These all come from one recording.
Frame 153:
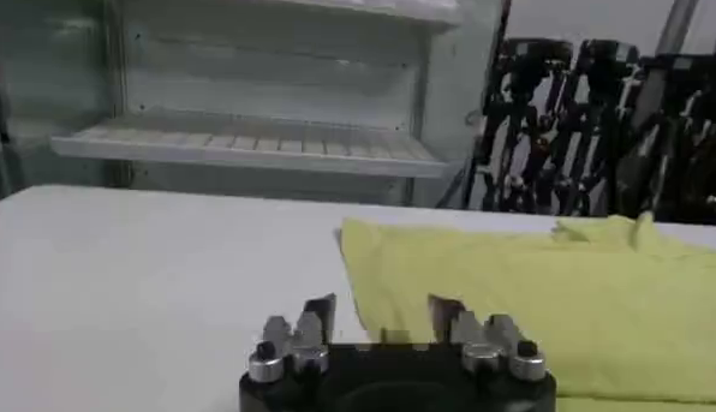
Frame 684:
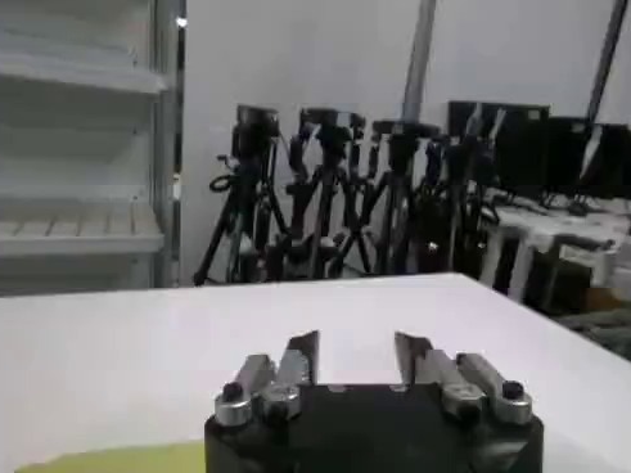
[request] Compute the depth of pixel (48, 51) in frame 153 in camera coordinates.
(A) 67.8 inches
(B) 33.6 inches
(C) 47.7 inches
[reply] B
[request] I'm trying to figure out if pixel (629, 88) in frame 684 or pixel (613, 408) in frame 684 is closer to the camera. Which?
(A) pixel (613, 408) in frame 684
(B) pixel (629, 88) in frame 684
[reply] A
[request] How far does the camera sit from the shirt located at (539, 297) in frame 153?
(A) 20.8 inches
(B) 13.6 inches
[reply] B
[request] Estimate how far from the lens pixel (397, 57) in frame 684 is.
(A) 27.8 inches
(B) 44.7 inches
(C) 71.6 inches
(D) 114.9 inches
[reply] C
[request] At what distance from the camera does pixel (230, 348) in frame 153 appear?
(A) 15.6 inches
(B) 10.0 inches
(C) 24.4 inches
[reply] B
